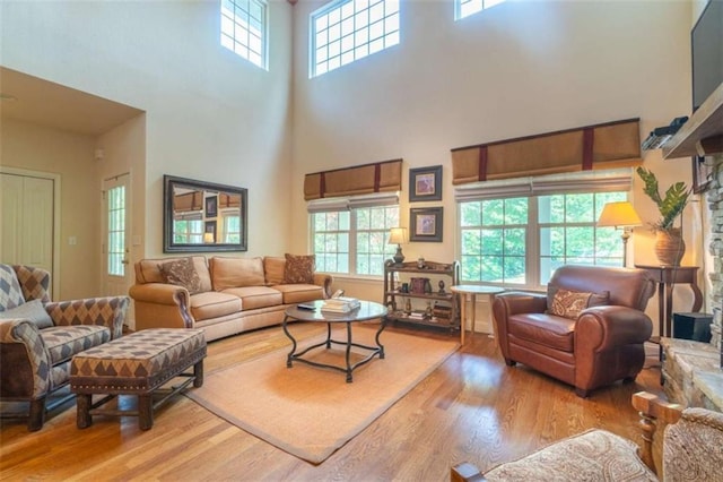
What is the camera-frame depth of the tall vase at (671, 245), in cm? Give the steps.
Opposite edges: (670, 228), (670, 267)
True span across the view ~ 33.3 cm
Span in the image = 267 - 228 = 39 px
Focal length ~ 340 px
Distance from the camera = focal length * true span / span in the image = 340 * 33.3 / 39 = 290.3 cm
